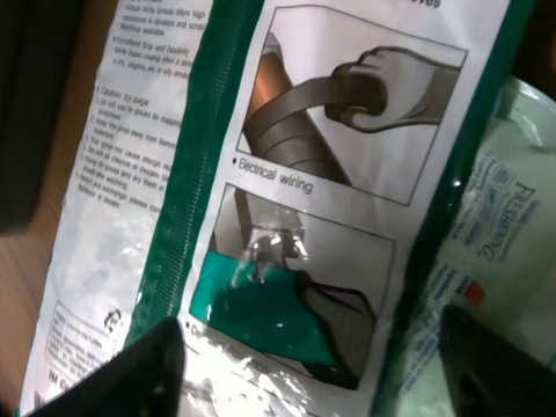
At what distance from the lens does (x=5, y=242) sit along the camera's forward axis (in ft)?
1.138

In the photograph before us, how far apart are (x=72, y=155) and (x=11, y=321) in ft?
0.598

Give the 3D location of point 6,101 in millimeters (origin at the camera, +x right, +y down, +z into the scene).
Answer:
(-170, -67, 245)

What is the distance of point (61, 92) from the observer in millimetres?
269

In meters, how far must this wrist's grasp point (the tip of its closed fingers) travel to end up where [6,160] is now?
0.263

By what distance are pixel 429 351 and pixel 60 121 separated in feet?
0.910

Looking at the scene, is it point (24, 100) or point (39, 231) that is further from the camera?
point (39, 231)

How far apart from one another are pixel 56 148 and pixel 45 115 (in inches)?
0.93

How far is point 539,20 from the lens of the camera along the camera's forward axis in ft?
0.307

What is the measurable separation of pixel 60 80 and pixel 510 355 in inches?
11.68

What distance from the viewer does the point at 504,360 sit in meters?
0.068

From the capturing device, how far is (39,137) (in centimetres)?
27.3

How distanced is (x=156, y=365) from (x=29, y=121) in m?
0.252

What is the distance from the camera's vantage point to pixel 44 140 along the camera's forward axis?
27.7 cm

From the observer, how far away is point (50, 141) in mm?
282

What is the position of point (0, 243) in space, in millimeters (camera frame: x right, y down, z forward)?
(-250, 32, 354)

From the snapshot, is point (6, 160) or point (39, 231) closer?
point (6, 160)

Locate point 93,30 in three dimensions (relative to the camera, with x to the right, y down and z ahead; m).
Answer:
(-0.116, -0.112, 0.242)

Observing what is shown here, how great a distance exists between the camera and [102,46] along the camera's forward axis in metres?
0.235

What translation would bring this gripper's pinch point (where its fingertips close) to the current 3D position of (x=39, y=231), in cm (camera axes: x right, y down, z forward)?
(-18.7, -1.7, 20.2)

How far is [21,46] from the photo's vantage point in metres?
0.235

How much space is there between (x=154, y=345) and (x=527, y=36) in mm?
118
